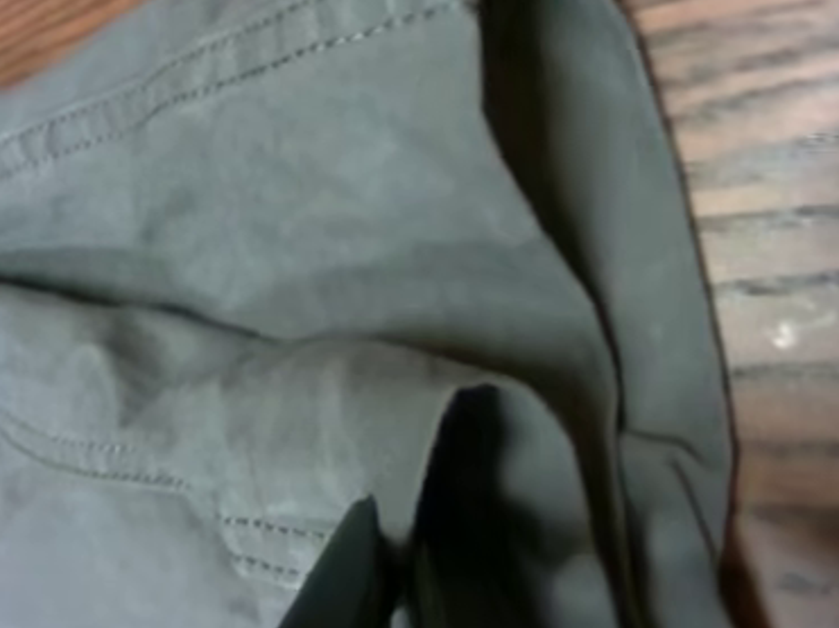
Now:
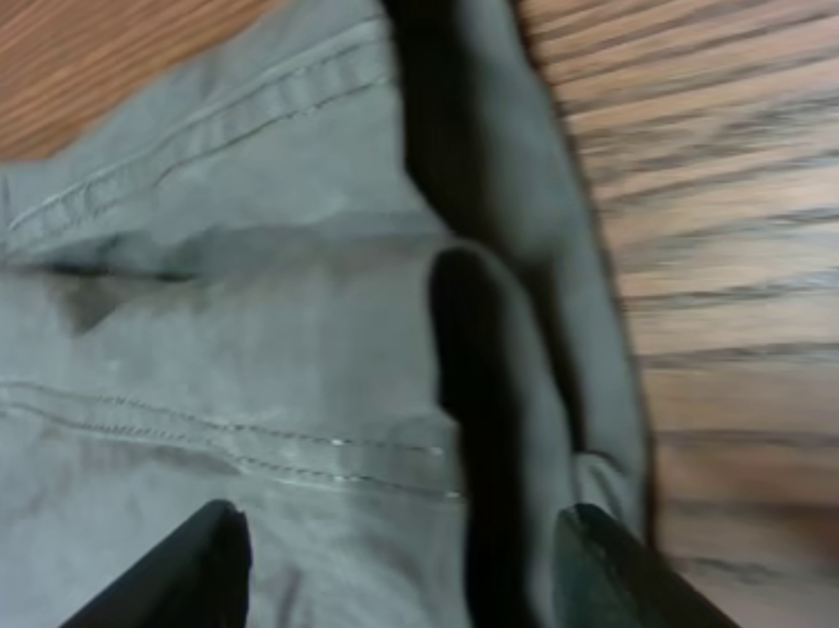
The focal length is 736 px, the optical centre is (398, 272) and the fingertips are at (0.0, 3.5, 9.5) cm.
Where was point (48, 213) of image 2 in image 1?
[1, 152]
